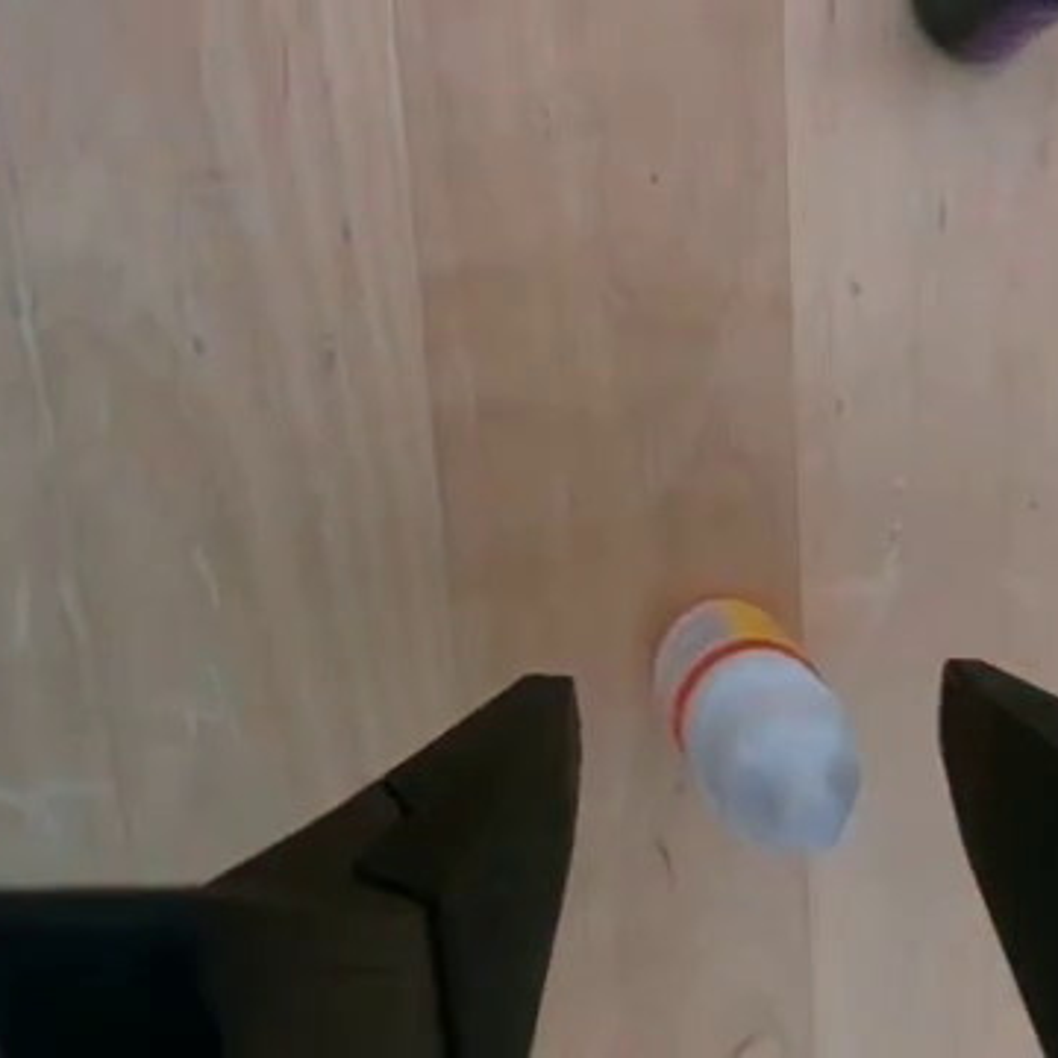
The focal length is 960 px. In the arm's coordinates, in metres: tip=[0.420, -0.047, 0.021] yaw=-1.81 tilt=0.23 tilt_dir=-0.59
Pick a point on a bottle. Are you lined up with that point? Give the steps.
Bottle: pixel (756, 715)
Spot straight below the gripper: (763, 693)
Gap right in the image ≈ -0.001 m
Gap up in the image ≈ -0.001 m
Image right, in the arm's axes = (cos(yaw), sin(yaw)) = (cos(-1.81), sin(-1.81)) = (-0.237, -0.972)
Image up, in the arm's axes = (-sin(yaw), cos(yaw)) = (0.972, -0.237)
Move = gap right × image right + gap up × image up = -0.001 × (-0.237, -0.972) + (-0.001) × (0.972, -0.237) = (-0.001, 0.001) m
Target = tip + move = (0.420, -0.047) + (-0.001, 0.001) = (0.419, -0.046) m
Length of the move = √((-0.001)² + 0.001²) = 0.001 m
Lined up (within 0.02 m)? 0.001 < 0.02, so yes
